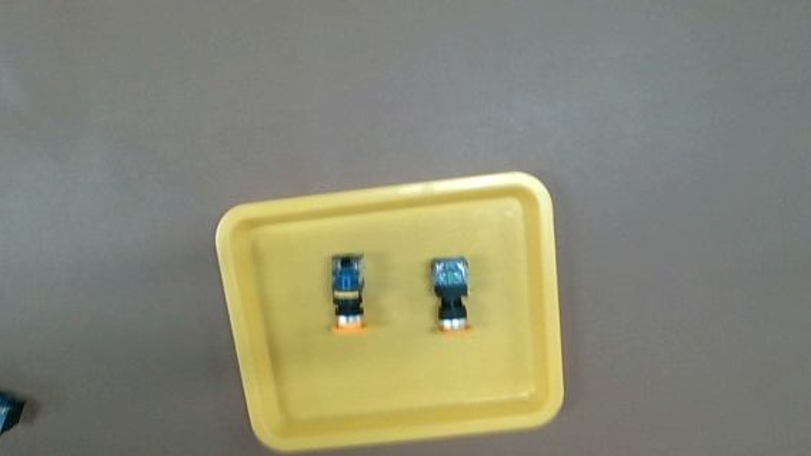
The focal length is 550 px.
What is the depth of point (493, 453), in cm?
62.1
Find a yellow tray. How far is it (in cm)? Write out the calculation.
Position in the image: (394, 380)
Edge pixels: (233, 333), (556, 296)
Size in pixels = sqrt((556 - 233)**2 + (333 - 296)**2) = 325 px
True size ~ 33.2 cm
Depth = focal length * true size / size in pixels = 550 * 33.2 / 325 = 56.2 cm
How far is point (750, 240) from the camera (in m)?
0.561
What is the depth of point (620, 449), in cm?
61.6
